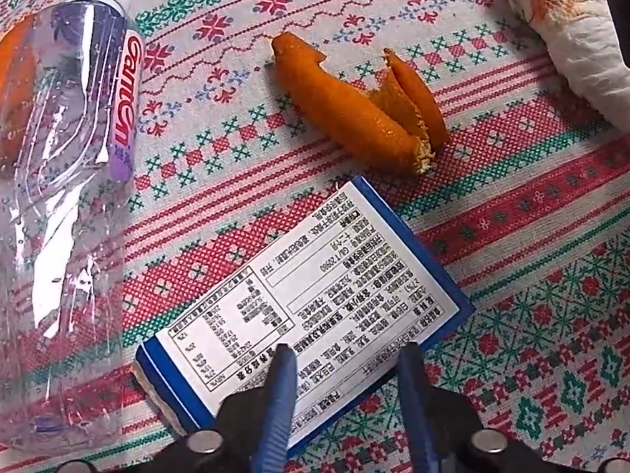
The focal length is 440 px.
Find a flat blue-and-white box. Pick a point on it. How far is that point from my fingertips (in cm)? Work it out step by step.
Where the fingertips would meet: pixel (346, 365), depth ≈ 13.1 cm
Flat blue-and-white box: pixel (306, 320), depth ≈ 12.6 cm
Ahead = object depth - fingertip depth = 12.6 - 13.1 = -0.5 cm
Right of the fingertips ≈ -1.1 cm
Down from the fingertips ≈ -1.4 cm
Distance = sqrt(ahead^2 + right^2 + down^2) = sqrt((-0.5)^2 + (-1.1)^2 + (-1.4)^2) = 1.8 cm
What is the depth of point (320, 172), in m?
0.153
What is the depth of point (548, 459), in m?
0.128
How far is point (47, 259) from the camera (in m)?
0.118
